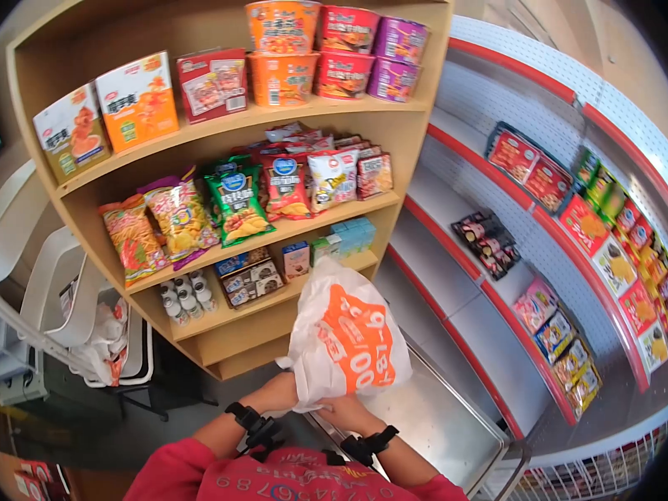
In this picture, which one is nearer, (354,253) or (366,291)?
(366,291)

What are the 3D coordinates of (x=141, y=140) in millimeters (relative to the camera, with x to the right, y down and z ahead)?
(-311, -185, 304)

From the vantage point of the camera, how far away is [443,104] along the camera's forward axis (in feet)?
3.082

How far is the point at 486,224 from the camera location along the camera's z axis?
865 mm

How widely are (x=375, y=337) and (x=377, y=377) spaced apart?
0.264 feet

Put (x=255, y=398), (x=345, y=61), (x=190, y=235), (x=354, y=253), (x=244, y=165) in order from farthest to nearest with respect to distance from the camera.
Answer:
(x=354, y=253) > (x=244, y=165) > (x=190, y=235) > (x=345, y=61) > (x=255, y=398)

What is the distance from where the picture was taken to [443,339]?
134.1 cm

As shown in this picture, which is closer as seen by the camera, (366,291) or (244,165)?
(366,291)

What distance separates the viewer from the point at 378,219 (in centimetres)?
92.5

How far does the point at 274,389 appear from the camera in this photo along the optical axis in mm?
381

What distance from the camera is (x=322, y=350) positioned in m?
0.405

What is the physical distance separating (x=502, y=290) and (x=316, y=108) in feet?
2.589

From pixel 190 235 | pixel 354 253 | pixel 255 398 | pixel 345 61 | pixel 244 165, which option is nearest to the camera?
pixel 255 398

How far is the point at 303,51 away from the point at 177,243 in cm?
47.7

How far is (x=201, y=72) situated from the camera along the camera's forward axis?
29.7 cm

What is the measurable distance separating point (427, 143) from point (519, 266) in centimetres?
71.2

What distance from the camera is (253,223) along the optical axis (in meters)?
0.580

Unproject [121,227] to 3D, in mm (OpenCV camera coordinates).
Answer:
(-478, -57, 430)

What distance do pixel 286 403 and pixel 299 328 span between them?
0.156 metres

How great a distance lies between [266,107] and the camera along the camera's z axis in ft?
1.331

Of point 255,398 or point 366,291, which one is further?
point 366,291

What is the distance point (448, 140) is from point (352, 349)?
2.223 feet

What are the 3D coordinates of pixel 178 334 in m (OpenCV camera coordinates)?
(-0.525, 0.283, 0.718)
